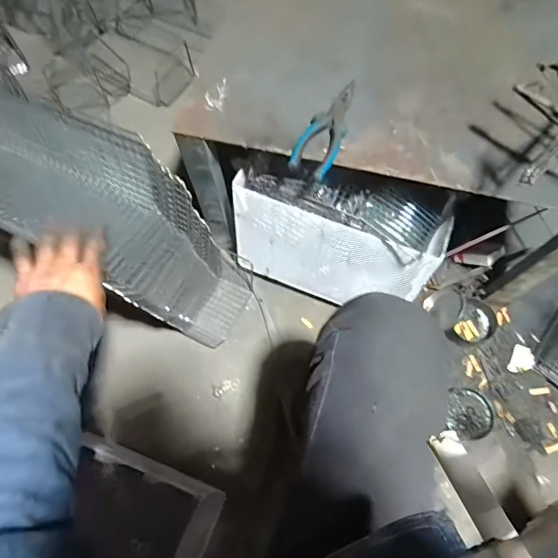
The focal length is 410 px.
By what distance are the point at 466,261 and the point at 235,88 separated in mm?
612

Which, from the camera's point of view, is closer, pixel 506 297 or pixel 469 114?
pixel 469 114

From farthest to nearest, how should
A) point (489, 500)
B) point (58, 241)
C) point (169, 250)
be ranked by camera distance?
point (169, 250) → point (58, 241) → point (489, 500)

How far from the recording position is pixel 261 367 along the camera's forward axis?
2.798ft

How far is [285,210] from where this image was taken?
68.5 cm

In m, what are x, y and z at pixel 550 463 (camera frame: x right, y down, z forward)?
(0.509, 0.346, 0.773)

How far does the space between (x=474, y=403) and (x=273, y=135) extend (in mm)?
615

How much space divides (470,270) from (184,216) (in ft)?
2.104

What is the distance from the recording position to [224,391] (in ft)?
2.727

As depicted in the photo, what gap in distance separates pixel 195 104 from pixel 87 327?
14.97 inches

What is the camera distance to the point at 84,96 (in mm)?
1098

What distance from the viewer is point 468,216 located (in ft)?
3.516

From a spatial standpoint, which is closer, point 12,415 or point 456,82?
point 12,415

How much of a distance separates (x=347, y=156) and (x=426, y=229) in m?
0.196

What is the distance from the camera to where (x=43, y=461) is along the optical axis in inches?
11.61

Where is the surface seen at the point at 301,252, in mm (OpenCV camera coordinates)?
(41, -49, 762)

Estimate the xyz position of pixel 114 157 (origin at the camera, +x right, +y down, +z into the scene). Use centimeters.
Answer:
(-22.7, -16.8, 57.2)

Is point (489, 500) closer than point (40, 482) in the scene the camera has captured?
Yes

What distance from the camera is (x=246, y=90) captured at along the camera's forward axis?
64.6 cm

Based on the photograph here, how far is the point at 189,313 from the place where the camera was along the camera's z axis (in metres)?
0.883

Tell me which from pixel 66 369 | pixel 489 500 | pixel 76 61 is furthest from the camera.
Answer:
pixel 76 61

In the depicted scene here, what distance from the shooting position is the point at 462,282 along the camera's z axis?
36.10 inches

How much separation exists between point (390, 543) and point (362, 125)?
1.734ft
